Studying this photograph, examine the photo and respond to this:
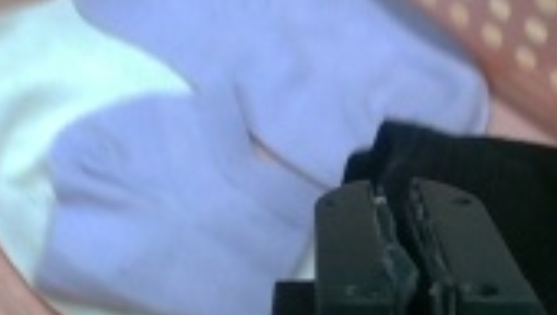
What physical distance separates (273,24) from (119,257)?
0.361ft

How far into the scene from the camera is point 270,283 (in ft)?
0.783

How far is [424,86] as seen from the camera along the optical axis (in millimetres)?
268

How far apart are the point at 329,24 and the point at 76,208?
0.119 metres

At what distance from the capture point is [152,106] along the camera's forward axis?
0.273 meters

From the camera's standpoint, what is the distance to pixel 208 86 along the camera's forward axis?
279 mm

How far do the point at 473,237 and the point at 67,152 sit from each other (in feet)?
0.657

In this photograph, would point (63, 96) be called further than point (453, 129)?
Yes

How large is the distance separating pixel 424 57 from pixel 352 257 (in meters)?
0.198

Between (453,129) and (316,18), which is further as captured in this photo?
(316,18)

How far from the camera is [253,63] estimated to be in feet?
0.926

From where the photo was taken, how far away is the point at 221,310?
0.238 m

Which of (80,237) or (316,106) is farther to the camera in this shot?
(316,106)

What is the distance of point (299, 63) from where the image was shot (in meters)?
0.280

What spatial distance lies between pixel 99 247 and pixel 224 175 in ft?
0.160

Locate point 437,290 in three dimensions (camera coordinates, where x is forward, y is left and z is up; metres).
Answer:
(0.081, -0.019, -0.015)

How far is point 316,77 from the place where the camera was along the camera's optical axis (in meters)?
0.277

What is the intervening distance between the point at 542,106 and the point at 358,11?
0.265 ft

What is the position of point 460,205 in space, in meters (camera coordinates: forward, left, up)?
(0.106, -0.028, -0.007)

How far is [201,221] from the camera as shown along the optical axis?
247 millimetres

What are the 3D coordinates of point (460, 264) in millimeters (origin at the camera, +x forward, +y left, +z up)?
(82, -22, -13)
